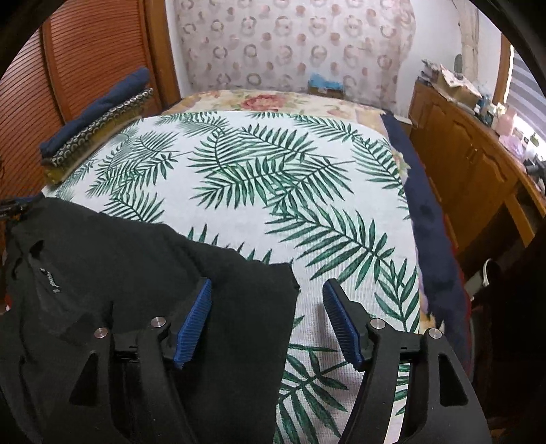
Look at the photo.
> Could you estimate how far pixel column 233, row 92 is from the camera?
49.5 inches
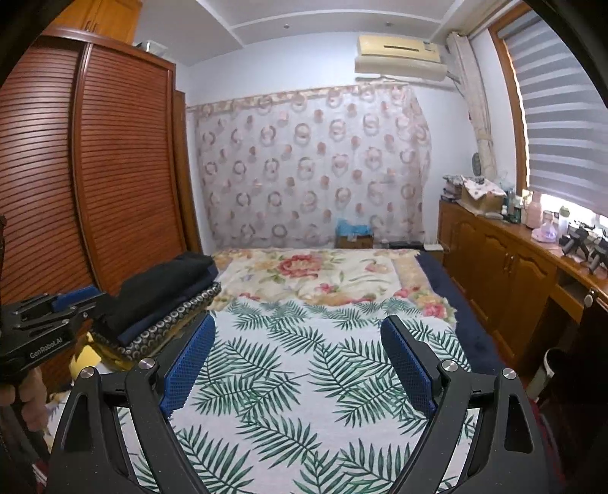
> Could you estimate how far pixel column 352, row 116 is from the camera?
71.7 inches
